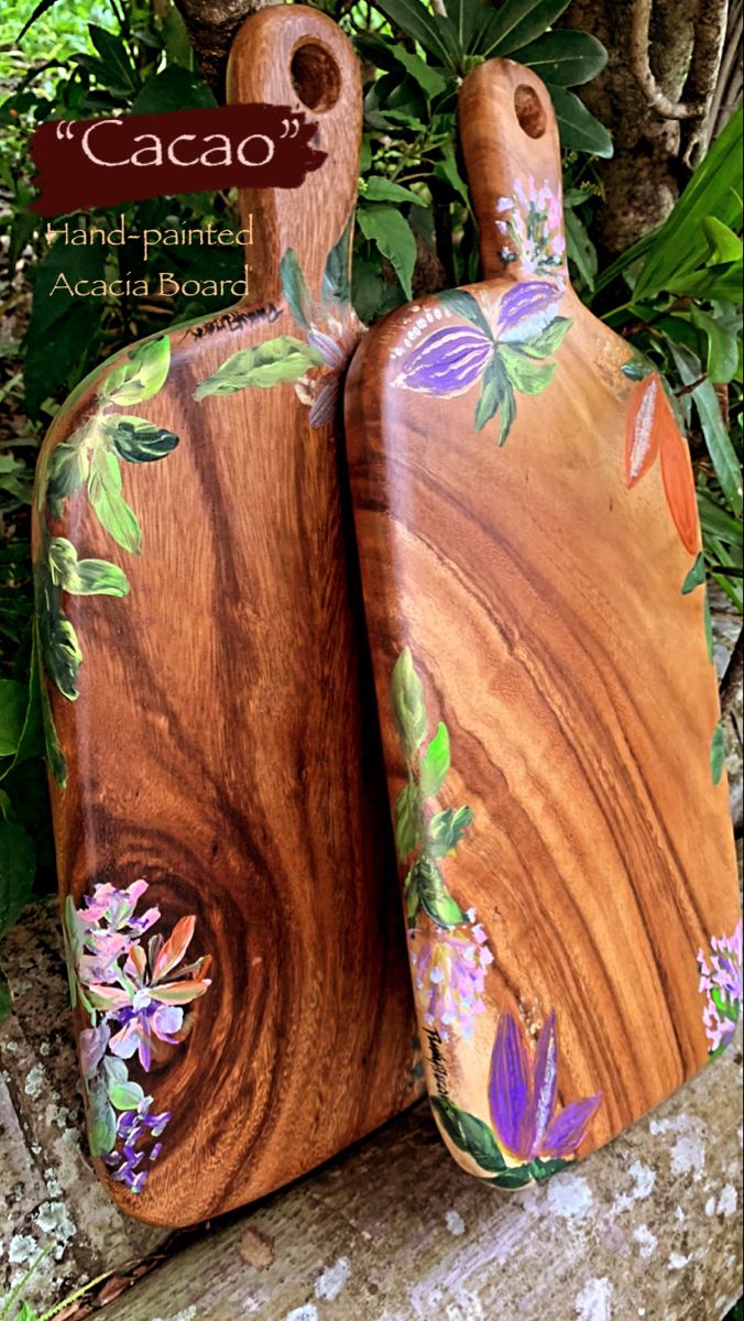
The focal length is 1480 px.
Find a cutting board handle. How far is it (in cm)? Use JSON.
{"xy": [513, 171], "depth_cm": 55.4}
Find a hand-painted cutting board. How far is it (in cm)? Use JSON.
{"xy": [230, 709], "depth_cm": 52.1}
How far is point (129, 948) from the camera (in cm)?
49.8
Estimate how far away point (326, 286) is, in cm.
53.0
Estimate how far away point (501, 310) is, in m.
0.546
